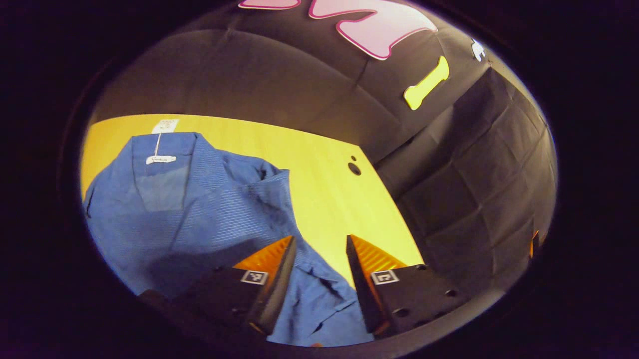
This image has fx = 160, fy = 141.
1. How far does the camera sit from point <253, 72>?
Around 0.192 metres.
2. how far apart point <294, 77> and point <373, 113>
That's roughly 0.239 metres.
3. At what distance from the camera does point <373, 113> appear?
0.378 metres from the camera.
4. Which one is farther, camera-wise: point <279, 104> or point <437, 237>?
Point <437, 237> lies farther out.
